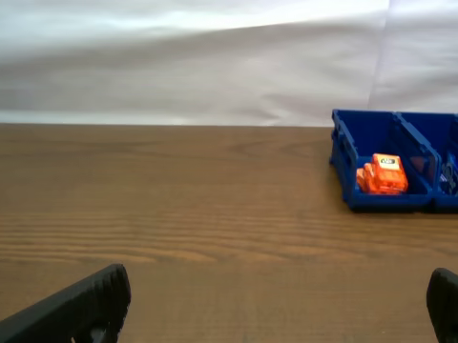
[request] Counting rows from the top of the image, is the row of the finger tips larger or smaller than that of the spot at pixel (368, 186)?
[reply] larger
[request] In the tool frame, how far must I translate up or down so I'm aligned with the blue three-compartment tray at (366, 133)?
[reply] down: 9.3 centimetres
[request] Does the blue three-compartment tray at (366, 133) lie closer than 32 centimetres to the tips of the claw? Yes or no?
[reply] no
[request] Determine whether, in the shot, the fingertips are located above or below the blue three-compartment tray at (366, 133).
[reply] below
